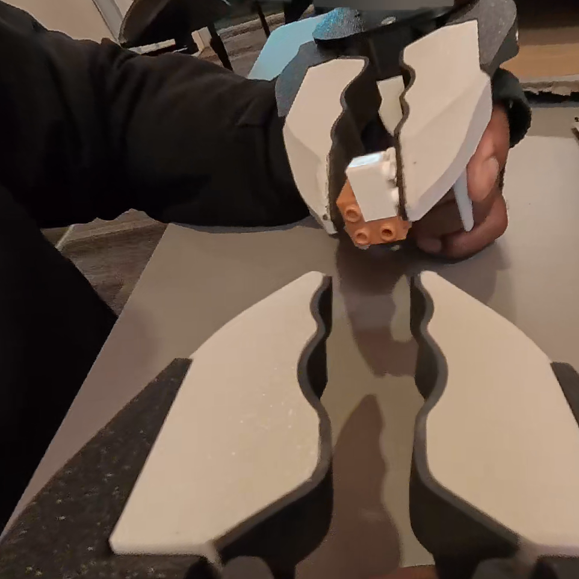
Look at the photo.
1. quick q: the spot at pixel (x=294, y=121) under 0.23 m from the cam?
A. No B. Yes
B.
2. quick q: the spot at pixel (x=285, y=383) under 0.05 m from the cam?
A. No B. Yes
A.
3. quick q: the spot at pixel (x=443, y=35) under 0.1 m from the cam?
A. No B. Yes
A.
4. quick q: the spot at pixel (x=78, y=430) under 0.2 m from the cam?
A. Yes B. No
B.
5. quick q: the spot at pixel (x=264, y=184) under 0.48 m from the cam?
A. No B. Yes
B.
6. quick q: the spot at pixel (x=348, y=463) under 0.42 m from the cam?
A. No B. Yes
B.
